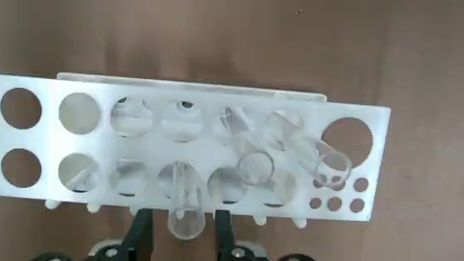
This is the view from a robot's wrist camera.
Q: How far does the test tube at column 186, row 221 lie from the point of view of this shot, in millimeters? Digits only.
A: 154
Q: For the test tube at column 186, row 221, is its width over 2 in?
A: No.
